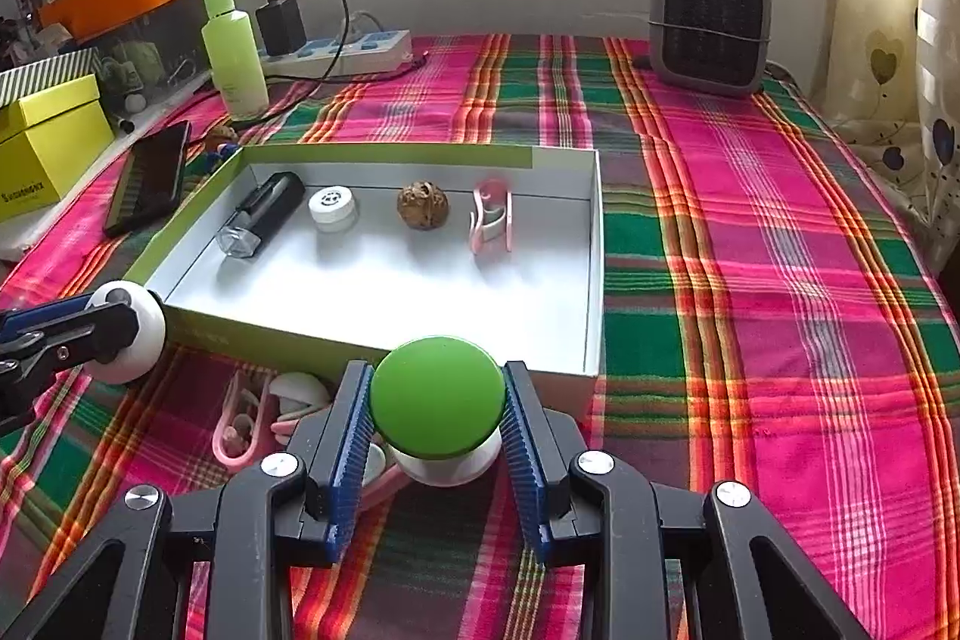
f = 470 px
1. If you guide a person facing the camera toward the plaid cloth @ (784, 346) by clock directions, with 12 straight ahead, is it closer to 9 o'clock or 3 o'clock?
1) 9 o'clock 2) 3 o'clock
1
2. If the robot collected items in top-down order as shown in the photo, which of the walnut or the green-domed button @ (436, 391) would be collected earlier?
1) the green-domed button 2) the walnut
2
